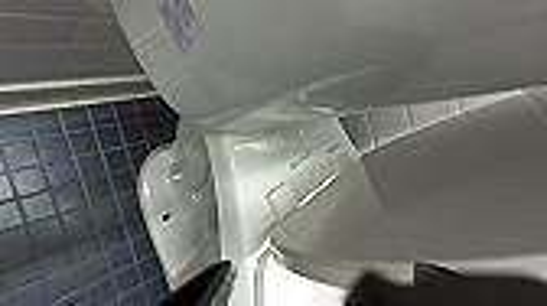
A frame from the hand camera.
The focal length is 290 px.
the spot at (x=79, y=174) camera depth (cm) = 61.3
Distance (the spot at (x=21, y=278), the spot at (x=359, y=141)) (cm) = 69.1
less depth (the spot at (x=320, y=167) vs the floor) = spot at (x=320, y=167)
